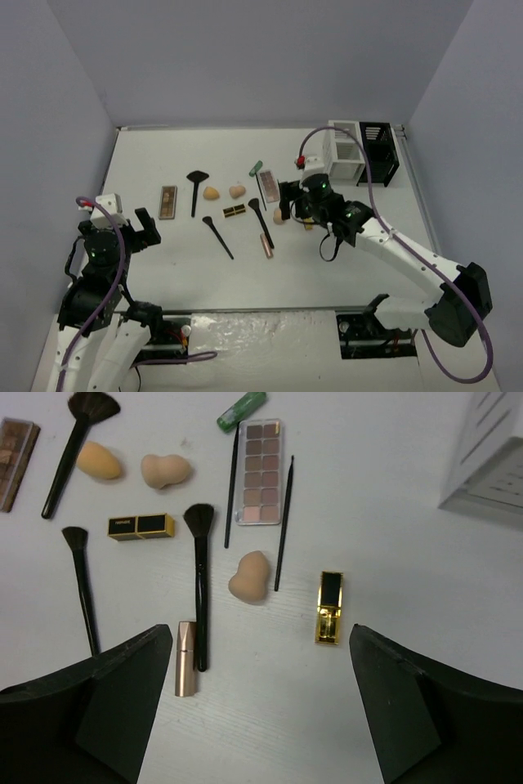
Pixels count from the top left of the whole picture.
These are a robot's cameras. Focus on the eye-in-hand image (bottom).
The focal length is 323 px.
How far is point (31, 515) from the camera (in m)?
0.421
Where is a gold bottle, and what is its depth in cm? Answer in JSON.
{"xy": [328, 606], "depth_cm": 32.4}
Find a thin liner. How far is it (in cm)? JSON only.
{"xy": [283, 524], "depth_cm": 36.6}
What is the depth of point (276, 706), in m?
0.337
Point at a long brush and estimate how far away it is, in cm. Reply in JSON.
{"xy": [200, 580], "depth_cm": 36.2}
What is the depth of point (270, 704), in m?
0.338
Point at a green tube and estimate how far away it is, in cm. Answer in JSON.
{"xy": [243, 410], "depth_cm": 38.7}
